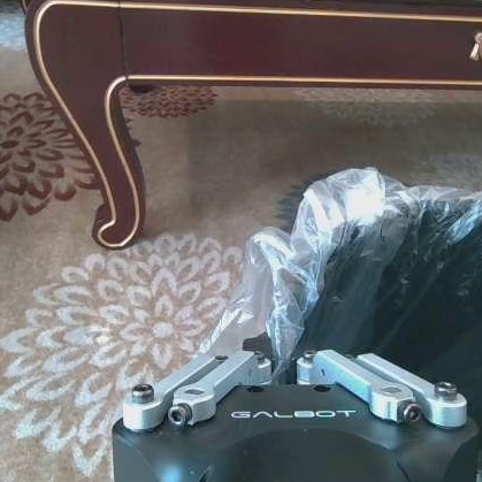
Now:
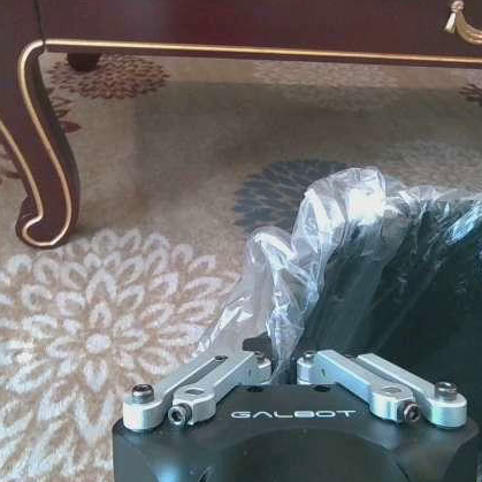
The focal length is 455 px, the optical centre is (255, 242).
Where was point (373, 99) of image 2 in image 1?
[408, 114]
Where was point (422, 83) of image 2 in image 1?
[457, 98]
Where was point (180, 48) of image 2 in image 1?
[236, 80]
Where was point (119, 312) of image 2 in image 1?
[179, 304]
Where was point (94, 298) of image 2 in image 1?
[158, 292]
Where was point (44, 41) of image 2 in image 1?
[126, 77]
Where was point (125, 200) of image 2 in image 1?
[182, 208]
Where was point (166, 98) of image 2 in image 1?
[215, 116]
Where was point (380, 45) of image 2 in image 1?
[410, 72]
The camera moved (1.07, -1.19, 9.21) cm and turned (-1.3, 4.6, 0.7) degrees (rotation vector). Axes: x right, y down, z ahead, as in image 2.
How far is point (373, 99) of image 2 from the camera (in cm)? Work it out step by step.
In image 1: (408, 114)
Lens distortion: small
With the camera's turn undone = (408, 114) rotated by (1.3, -4.6, -0.7) degrees = (368, 104)
Parallax in x = 368 - 373 = -5 px, too small to triangulate
Estimated depth ≈ 128.5 cm
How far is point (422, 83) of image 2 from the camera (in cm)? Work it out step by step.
In image 1: (457, 98)
Lens distortion: small
With the camera's turn undone = (457, 98) rotated by (1.3, -4.6, -0.7) degrees = (414, 89)
Parallax in x = 414 - 422 = -8 px, too small to triangulate
Estimated depth ≈ 142.4 cm
